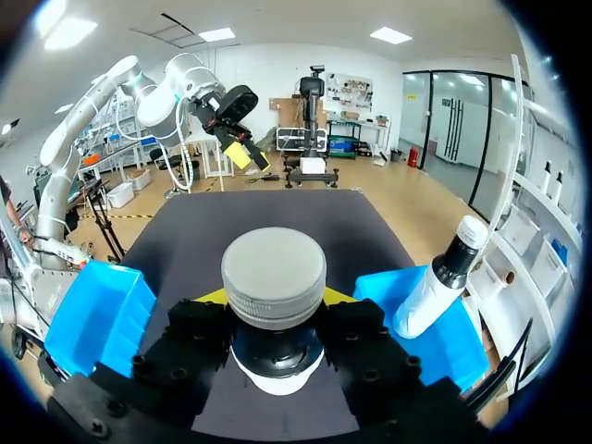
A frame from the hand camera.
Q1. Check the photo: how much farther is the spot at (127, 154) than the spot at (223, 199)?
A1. 9.4 ft

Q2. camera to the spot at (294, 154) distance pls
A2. 11.7 ft

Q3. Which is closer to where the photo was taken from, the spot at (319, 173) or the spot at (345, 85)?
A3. The spot at (319, 173)

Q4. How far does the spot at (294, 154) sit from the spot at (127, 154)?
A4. 13.3 ft

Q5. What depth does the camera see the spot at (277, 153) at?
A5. 12.3 ft

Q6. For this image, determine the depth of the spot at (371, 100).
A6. 11.8 ft

